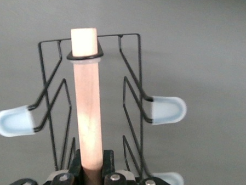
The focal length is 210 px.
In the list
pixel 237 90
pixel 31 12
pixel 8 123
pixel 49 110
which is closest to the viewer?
pixel 8 123

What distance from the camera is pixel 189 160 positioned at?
52.3cm

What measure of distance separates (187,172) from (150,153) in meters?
0.110

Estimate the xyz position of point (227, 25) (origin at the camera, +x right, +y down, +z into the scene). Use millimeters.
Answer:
(211, -135, 441)

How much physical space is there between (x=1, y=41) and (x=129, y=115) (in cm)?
30.7

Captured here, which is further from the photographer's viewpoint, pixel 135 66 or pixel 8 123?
pixel 135 66

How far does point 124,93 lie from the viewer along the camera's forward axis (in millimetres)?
456

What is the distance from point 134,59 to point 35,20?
0.211 metres

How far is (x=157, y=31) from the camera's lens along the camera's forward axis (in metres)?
0.430

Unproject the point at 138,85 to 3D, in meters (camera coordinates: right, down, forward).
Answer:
(0.032, -0.014, 0.453)

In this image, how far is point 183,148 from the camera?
51.2 centimetres

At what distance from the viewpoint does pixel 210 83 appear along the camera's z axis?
0.473 meters

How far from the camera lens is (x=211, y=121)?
49.8 centimetres

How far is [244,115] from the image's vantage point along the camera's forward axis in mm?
503

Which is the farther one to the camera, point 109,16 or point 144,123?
point 144,123

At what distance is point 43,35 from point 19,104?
15.7cm

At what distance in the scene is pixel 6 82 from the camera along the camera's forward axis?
0.428m
